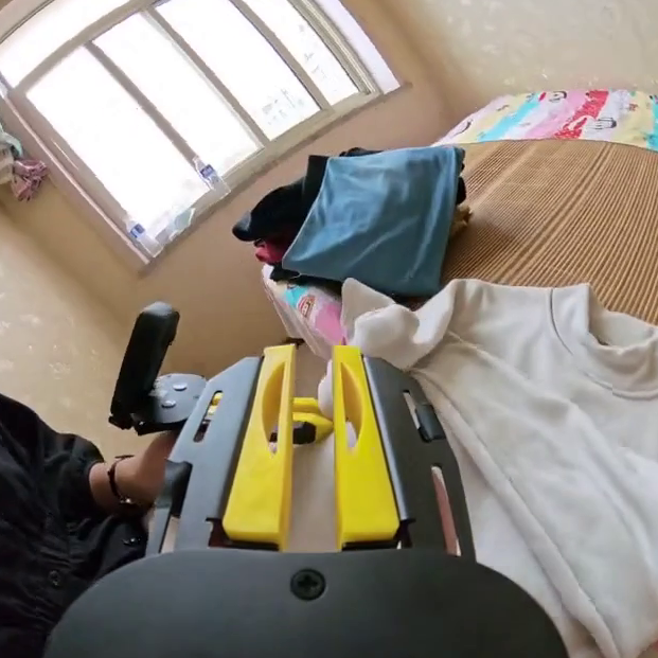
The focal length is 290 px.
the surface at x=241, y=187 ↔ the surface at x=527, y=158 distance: 149 centimetres
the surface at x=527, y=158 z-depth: 80 centimetres
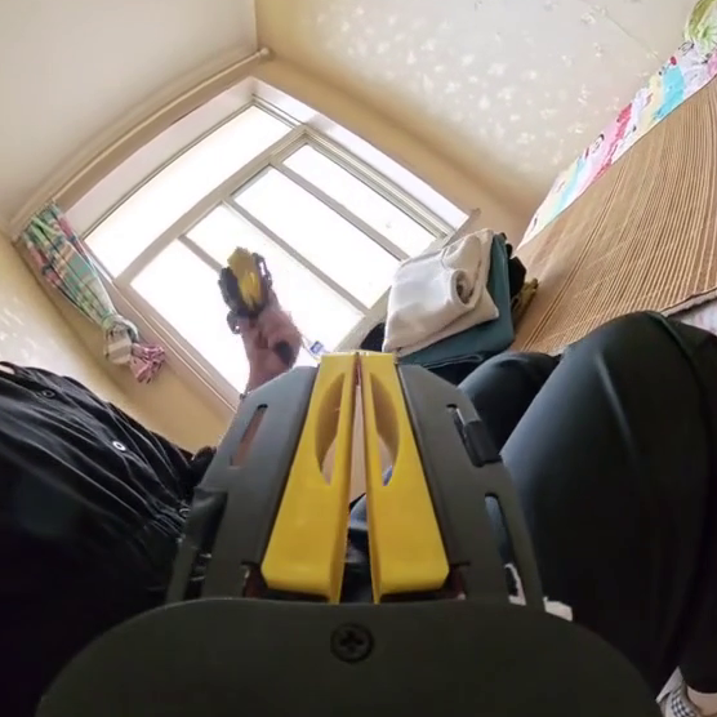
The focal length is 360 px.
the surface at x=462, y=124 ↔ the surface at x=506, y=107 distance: 40 centimetres
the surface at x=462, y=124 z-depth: 230 centimetres
